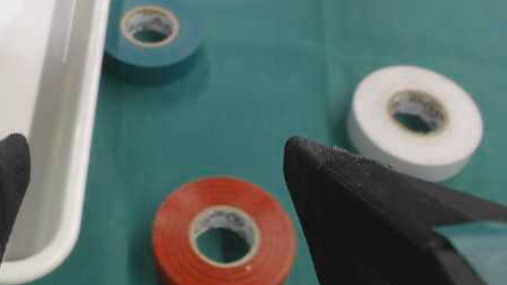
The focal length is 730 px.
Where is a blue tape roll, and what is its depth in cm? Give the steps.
Position in the image: (137, 60)
Endpoints: (119, 29), (198, 56)
Apparent span = √((198 - 119)² + (56 - 29)²) = 83 px
Actual span ≈ 5.4 cm
Depth = focal length · actual span / apparent span = 730 · 5.4 / 83 = 47.5 cm
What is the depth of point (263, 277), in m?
0.36
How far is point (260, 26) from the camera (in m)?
0.50
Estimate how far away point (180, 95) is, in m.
0.46
